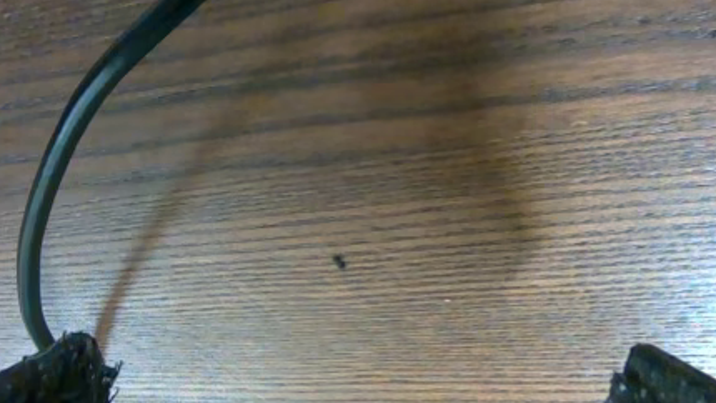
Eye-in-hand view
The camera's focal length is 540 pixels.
**Distance between point x=333, y=397 and point x=598, y=288 please
Use centimetres.**
7.6 centimetres

**distance from camera to point x=159, y=157, in centimetres?**
14.5 centimetres

**Quick one: depth of point x=651, y=207, in centimetres?**
11.6 centimetres

**Which of these two is further from the camera: point x=333, y=397, point x=492, y=4?**
point x=333, y=397

